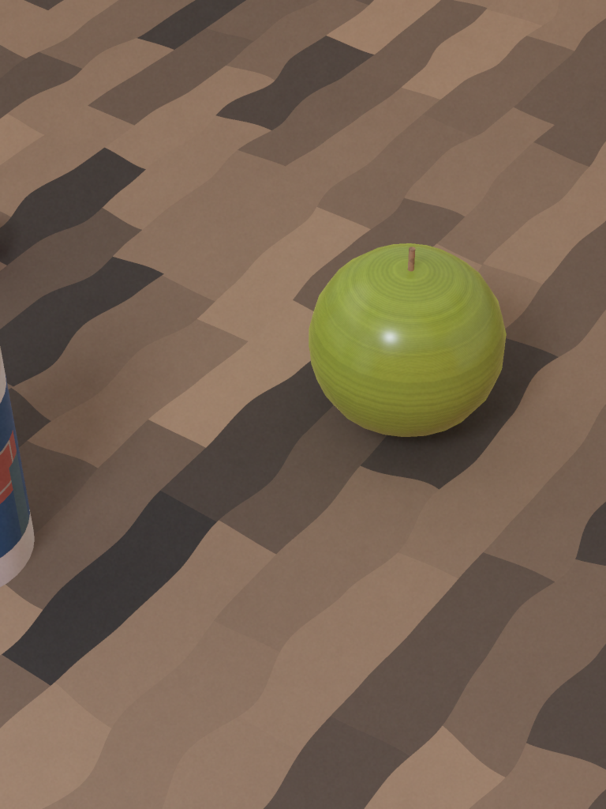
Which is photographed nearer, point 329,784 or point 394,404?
point 329,784

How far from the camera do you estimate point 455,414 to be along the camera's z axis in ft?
2.012

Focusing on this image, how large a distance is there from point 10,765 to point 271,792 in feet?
0.294

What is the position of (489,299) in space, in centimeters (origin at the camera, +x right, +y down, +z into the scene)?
(7.3, -4.1, 61.4)

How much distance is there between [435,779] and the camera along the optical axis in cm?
52.5

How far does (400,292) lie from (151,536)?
13.5cm

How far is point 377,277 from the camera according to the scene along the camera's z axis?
1.989ft

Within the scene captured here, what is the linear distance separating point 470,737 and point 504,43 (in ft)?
1.516

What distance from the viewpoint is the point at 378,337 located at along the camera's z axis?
0.596m

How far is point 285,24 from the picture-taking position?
88.6cm

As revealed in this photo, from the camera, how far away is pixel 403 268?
0.608 metres

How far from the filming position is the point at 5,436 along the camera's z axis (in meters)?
0.550

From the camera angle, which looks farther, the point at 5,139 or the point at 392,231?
the point at 5,139

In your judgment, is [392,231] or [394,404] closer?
[394,404]

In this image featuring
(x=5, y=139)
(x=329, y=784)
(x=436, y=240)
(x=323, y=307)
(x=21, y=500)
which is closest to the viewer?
(x=329, y=784)

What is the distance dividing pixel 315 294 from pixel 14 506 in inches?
7.84

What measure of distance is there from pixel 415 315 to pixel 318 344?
4.4 centimetres

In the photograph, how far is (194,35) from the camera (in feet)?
2.880

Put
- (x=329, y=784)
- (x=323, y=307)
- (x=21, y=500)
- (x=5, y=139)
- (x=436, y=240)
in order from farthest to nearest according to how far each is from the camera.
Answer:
1. (x=5, y=139)
2. (x=436, y=240)
3. (x=323, y=307)
4. (x=21, y=500)
5. (x=329, y=784)

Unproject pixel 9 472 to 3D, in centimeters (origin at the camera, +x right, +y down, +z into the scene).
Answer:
(-10.5, 2.4, 56.1)

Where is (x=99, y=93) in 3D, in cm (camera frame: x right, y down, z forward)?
(-10.9, -16.6, 83.4)

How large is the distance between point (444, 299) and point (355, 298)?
0.034m

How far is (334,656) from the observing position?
563 mm
